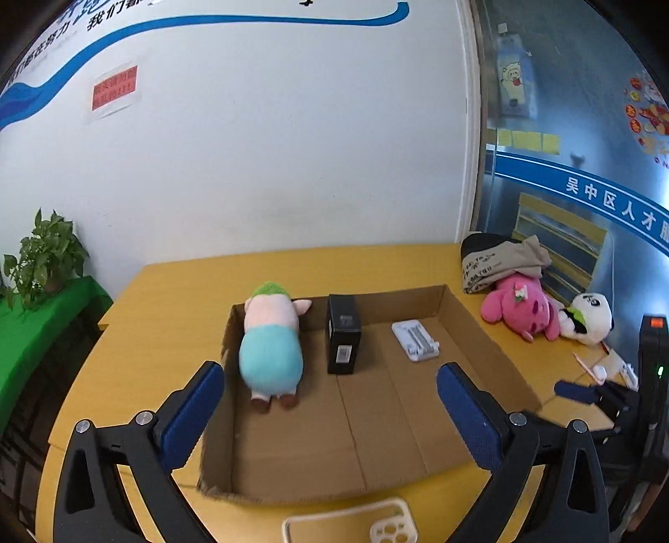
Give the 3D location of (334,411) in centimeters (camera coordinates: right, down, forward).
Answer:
(0.5, 18.6, 35.7)

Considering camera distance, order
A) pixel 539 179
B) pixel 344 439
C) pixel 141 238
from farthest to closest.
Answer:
pixel 141 238 > pixel 539 179 > pixel 344 439

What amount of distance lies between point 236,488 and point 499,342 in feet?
1.894

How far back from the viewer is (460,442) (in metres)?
0.292

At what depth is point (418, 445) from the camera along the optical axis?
299 millimetres

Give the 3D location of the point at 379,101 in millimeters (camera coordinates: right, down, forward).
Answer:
(171, -652, 715)

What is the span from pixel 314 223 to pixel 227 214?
316 millimetres

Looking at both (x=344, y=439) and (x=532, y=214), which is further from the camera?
(x=532, y=214)

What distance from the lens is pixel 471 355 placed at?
16.91 inches

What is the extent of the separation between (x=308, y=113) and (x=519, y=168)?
81.9 centimetres

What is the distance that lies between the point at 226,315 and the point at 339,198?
56.2 cm

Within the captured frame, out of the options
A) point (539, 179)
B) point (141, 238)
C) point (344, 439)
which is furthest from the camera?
point (141, 238)

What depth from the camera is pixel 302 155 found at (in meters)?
0.777

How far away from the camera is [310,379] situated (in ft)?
1.351

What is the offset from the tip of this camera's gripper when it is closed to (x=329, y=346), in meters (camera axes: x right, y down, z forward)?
(-0.002, 0.057, 0.271)

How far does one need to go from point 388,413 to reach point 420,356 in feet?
0.436

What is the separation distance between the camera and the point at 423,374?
0.418m

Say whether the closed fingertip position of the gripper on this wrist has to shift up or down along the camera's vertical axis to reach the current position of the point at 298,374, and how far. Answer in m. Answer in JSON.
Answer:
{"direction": "down", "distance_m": 0.094}

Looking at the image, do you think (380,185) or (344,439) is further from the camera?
(380,185)

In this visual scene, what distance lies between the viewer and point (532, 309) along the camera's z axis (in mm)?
449

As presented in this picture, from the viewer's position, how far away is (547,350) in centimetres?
44.1

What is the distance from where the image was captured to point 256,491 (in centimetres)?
23.7

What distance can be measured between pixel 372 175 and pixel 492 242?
49.3 centimetres

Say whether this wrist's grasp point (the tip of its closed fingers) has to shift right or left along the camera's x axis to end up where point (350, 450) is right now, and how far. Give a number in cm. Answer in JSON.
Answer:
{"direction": "right", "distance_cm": 2.7}

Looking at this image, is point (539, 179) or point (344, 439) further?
point (539, 179)

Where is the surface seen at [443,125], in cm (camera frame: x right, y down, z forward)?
(44.4, -63.8, 78.9)

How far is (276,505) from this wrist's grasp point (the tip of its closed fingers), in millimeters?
251
